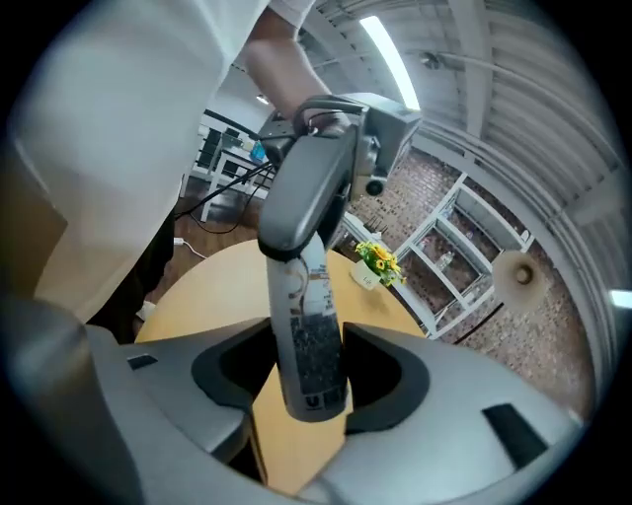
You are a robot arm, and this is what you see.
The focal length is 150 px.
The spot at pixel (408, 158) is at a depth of 81.4 in.
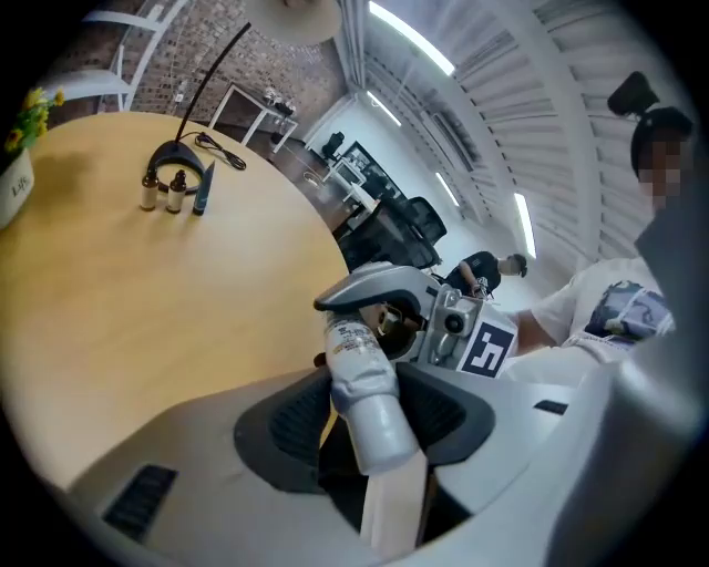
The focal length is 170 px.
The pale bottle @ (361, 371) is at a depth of 3.2 in.
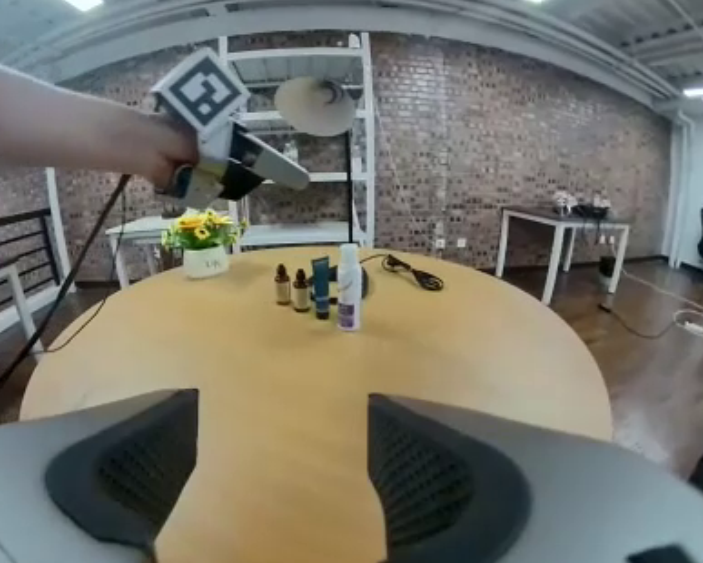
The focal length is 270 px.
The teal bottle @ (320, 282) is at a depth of 19.0 in.
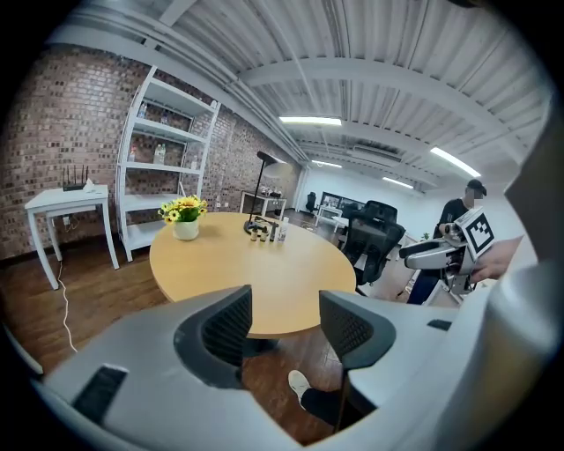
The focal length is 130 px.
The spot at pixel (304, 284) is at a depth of 17.1 in.
